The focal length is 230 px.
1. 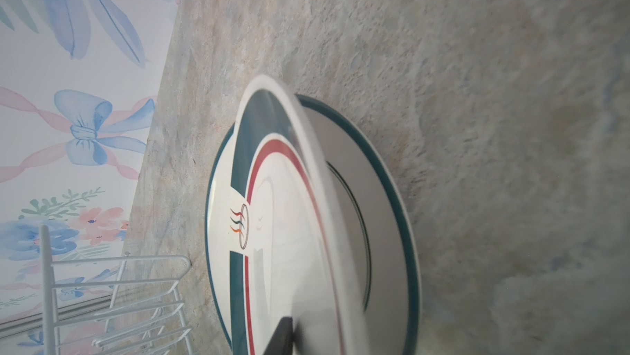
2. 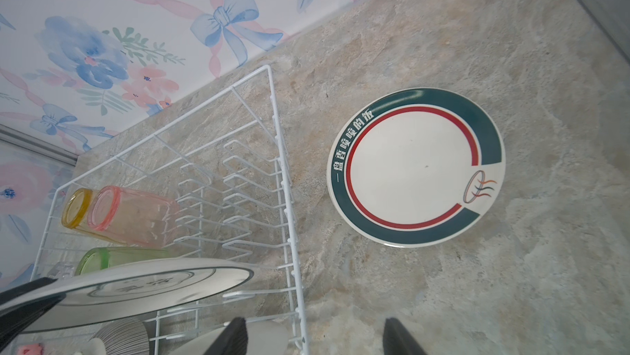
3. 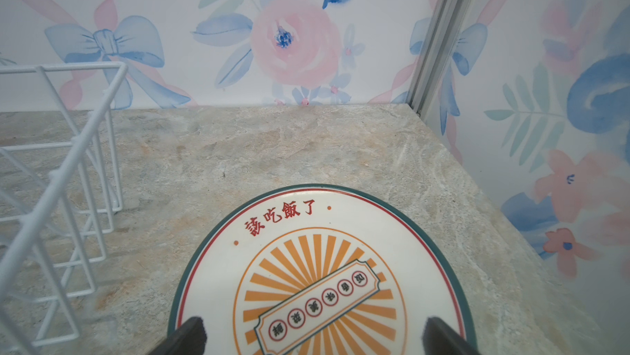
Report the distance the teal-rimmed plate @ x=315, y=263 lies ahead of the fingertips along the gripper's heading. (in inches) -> Approx. 2.8 in.
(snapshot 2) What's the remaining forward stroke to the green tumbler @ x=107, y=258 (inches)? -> About 6.8 in.
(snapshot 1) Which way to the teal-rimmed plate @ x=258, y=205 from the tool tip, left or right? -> That's left.
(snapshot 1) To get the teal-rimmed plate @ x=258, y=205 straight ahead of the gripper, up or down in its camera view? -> Shift up, then it points at the teal-rimmed plate @ x=258, y=205.
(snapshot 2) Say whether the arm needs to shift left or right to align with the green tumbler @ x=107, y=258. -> The answer is left.
